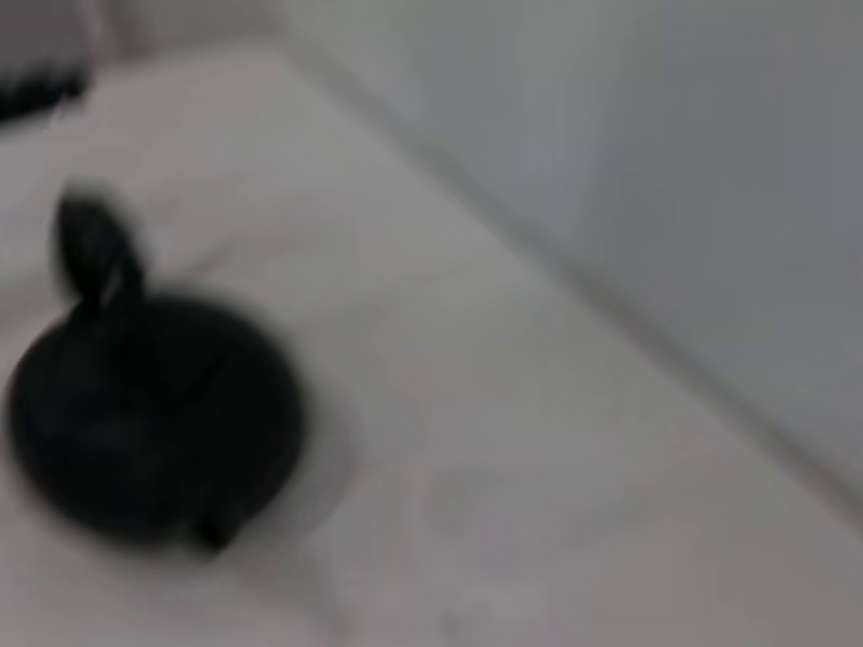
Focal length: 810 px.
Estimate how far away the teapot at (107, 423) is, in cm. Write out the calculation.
Real size ≈ 9.5 cm
Opposite edges: (47, 499), (206, 302)
Size in pixels = √((206 − 47)² + (499 − 302)²) = 253 px
Depth = focal length × real size ÷ size in pixels = 810 × 9.5 ÷ 253 = 30.4 cm
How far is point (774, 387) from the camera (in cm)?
38.7
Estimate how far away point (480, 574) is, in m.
0.329
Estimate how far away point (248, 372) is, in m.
0.332
